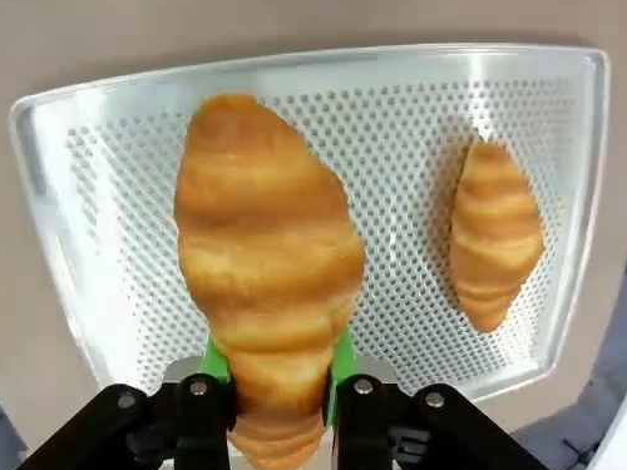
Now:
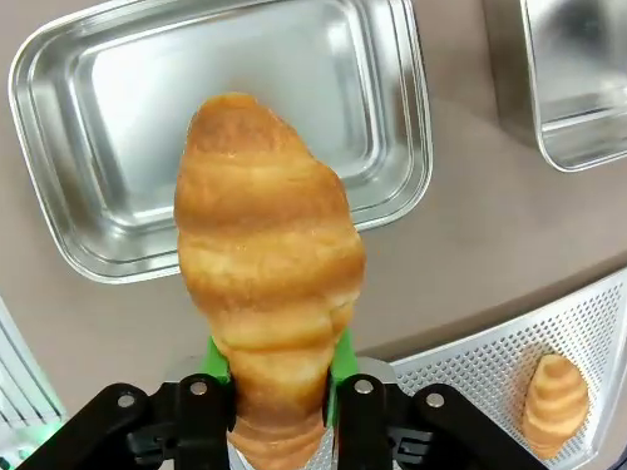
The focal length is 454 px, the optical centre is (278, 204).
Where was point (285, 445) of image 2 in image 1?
moved
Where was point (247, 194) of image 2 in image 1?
moved
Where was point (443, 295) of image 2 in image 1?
out of view
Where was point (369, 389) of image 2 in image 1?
on the gripper
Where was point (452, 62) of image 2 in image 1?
out of view
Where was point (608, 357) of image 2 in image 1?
[565, 199]
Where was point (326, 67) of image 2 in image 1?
out of view
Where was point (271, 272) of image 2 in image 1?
moved
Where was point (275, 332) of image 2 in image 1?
moved
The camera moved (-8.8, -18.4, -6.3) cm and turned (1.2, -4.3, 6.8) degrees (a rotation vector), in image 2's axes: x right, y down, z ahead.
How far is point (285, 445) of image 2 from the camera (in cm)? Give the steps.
Match in image 1: it moved, so can't triangulate
Estimated depth ≈ 12.6 cm
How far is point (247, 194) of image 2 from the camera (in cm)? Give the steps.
Match in image 1: it moved, so can't triangulate
Estimated depth ≈ 10.5 cm
